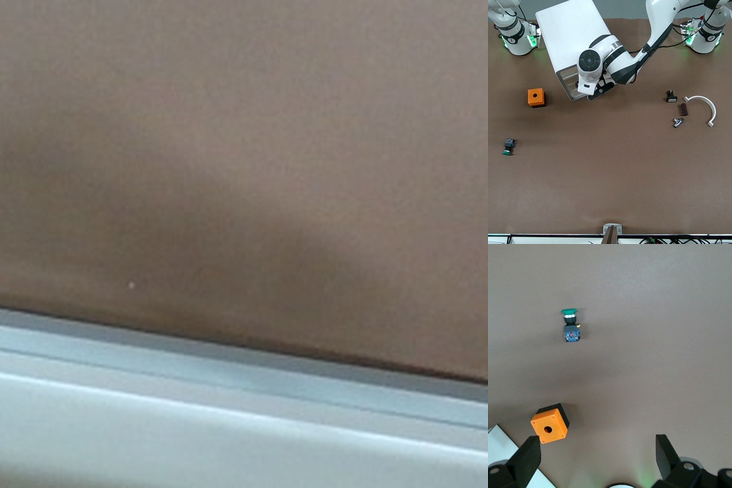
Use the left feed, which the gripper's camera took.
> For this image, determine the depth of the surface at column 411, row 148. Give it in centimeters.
Close to 23.9 cm.
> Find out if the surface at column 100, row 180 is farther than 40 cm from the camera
Nope.
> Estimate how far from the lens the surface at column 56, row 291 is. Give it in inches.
Somewhere near 10.7 in.
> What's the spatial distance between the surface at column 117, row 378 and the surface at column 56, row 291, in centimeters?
Around 3.5 cm.
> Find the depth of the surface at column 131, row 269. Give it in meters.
Around 0.264 m.
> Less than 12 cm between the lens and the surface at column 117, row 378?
Nope.
